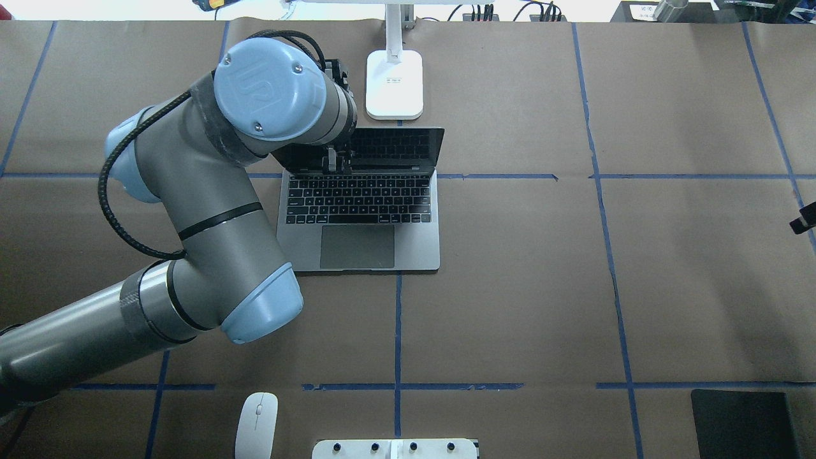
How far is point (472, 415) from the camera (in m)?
0.741
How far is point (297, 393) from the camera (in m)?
0.755
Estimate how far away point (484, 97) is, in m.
0.970
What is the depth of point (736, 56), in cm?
101.5
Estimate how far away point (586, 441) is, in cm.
73.0
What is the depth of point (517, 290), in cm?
81.9
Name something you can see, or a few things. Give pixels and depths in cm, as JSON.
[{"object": "silver metal cylinder", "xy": [667, 11], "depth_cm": 107.6}]
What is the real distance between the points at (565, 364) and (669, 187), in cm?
42.4
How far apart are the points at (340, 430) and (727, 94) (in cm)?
105.4
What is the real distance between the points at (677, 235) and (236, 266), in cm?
81.8
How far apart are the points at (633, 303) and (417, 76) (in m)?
0.627
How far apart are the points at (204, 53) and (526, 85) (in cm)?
71.9
